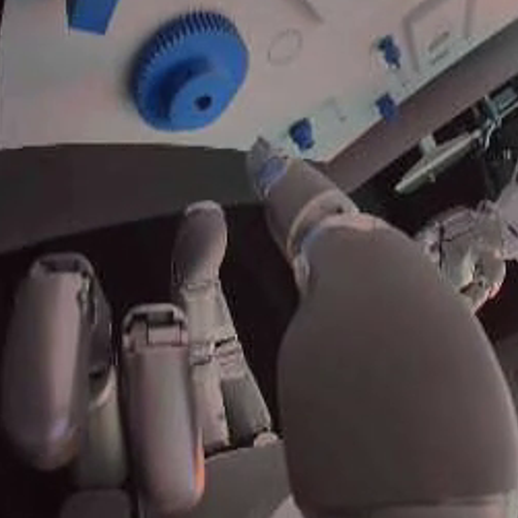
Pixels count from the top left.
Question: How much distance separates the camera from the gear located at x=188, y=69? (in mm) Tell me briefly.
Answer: The range from the camera to the gear located at x=188, y=69 is 106 millimeters.

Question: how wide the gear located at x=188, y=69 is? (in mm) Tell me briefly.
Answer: The gear located at x=188, y=69 has a width of 57 millimeters.

